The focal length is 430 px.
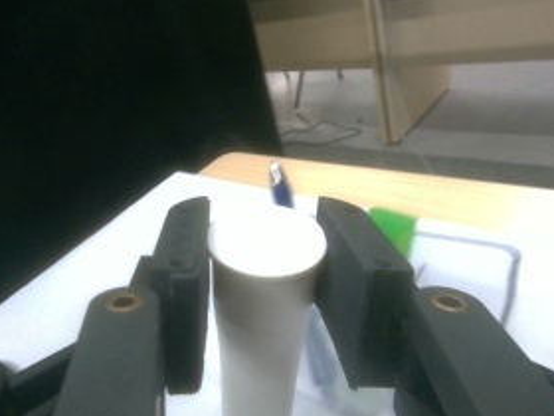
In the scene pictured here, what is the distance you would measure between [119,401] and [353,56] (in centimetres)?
182.8

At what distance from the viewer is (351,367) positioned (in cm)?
8.0

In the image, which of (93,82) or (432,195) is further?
(93,82)

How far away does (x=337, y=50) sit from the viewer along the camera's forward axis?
1764 mm

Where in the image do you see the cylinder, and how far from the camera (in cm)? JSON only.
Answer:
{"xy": [266, 308], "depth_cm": 8.7}

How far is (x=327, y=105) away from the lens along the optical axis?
7.721 feet

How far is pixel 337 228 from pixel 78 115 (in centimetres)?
102.3

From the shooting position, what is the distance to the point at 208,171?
62.6 centimetres

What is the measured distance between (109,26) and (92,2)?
0.220 ft

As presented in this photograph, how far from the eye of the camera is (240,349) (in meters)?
0.096

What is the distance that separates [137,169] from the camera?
3.722 ft

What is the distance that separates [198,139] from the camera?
1325 millimetres

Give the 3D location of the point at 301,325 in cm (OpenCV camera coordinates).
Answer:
(0.5, 2.6, 9.8)

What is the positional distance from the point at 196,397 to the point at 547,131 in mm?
1770

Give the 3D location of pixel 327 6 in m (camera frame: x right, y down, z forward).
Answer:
(0.188, -0.768, 1.665)

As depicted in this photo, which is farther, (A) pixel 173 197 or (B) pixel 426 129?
(B) pixel 426 129

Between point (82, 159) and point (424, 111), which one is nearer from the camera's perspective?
point (82, 159)

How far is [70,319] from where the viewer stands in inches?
15.52
